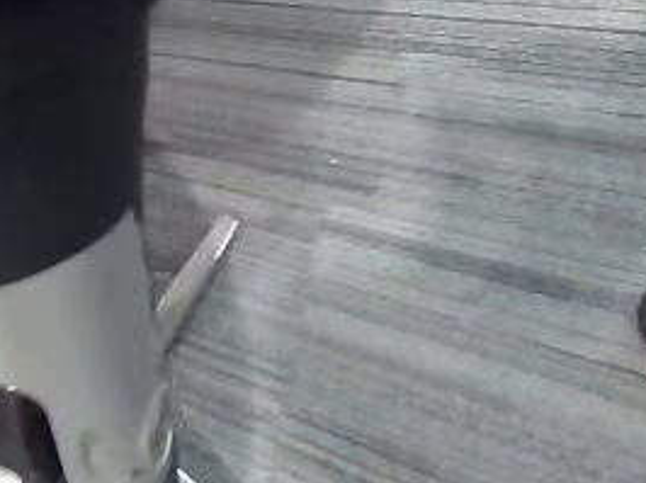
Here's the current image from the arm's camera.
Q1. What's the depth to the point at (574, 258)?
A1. 59.9 cm

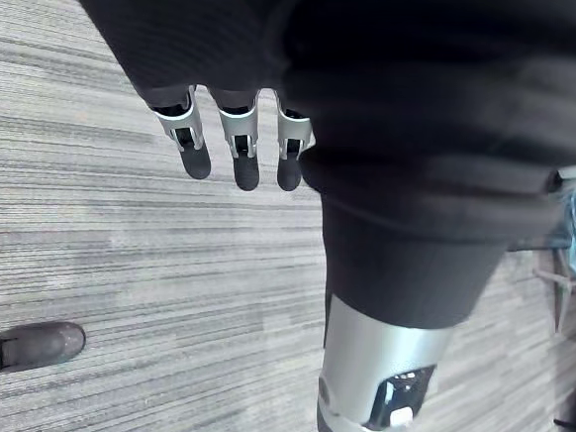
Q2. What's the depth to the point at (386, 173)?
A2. 6.1 cm

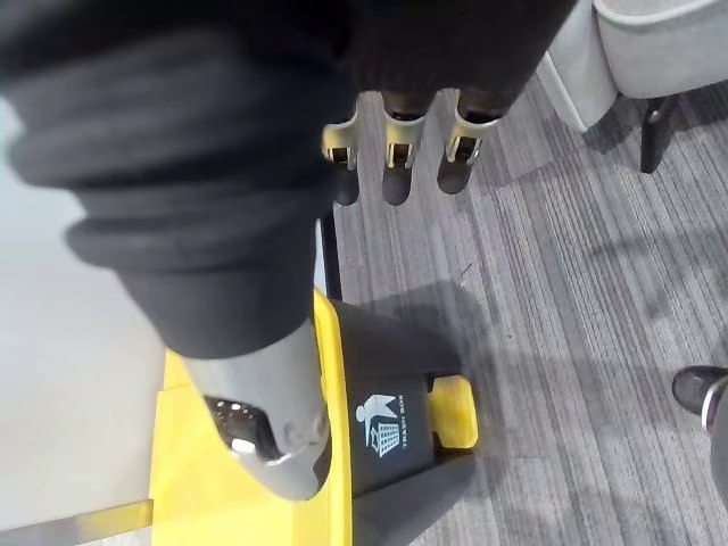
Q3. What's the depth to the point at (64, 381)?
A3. 44.2 cm

